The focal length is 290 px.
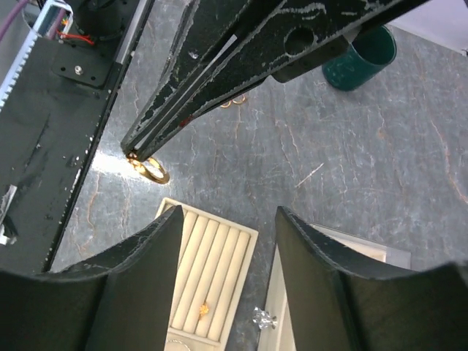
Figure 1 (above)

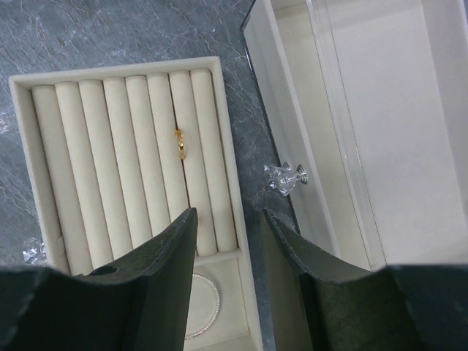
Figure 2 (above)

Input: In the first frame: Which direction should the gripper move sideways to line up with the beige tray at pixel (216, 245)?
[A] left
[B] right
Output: A
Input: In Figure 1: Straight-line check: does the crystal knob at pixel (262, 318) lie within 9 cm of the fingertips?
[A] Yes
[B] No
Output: B
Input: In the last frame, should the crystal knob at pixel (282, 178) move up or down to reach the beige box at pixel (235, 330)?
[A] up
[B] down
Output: B
